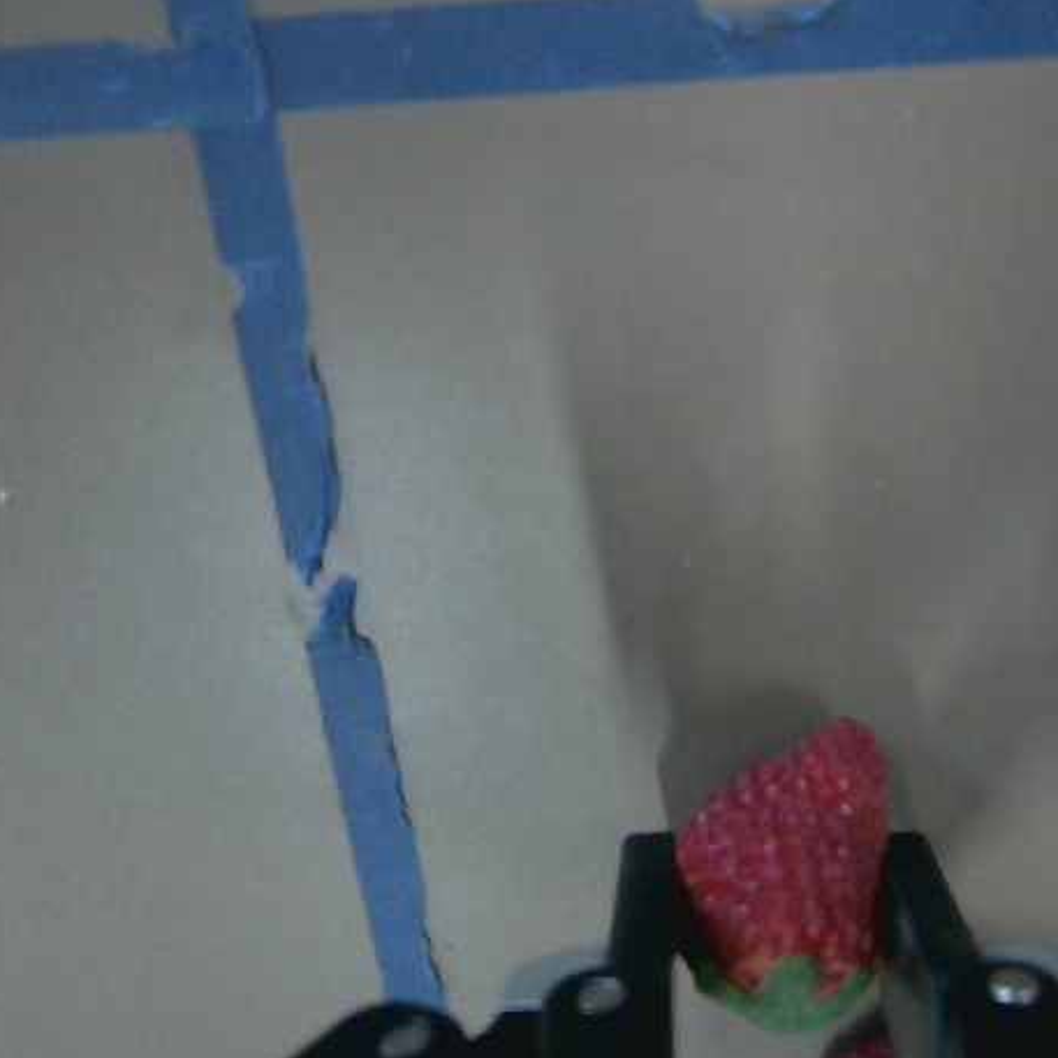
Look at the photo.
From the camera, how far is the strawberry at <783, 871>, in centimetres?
13.8 centimetres.

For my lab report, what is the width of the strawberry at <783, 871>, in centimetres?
2.8 centimetres.

